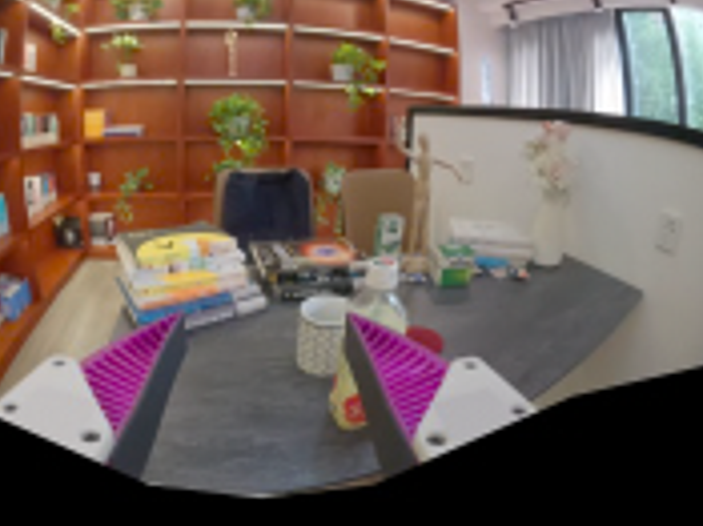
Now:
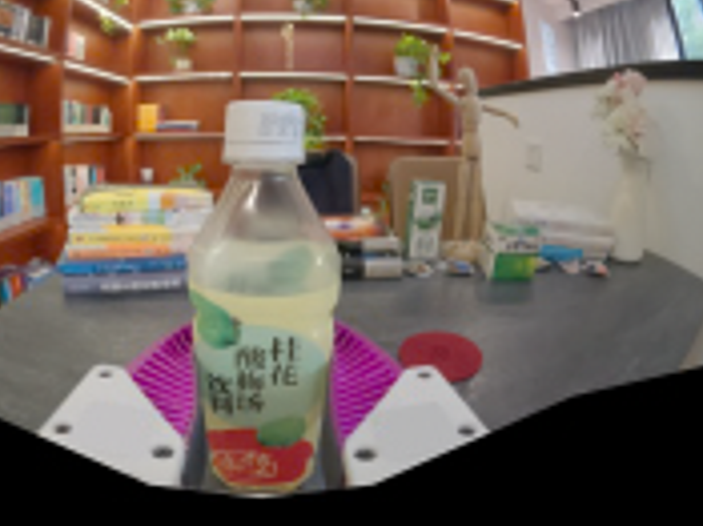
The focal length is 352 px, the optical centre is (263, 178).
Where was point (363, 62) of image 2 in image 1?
[301, 67]
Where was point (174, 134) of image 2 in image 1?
[120, 139]
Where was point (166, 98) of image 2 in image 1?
[111, 103]
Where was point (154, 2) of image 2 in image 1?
[100, 6]
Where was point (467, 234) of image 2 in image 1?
[418, 251]
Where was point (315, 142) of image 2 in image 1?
[257, 145]
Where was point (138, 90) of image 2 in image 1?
[84, 96]
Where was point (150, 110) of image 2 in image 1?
[97, 116]
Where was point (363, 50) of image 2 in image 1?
[301, 55]
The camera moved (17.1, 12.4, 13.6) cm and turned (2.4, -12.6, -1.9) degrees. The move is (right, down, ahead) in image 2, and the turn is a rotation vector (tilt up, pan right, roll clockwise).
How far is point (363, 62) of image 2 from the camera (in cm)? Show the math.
Match in image 1: (301, 67)
Lens distortion: too large to triangulate
Depth ≈ 247.0 cm
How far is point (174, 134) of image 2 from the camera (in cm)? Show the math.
Match in image 1: (120, 139)
Lens distortion: too large to triangulate
Depth ≈ 258.8 cm
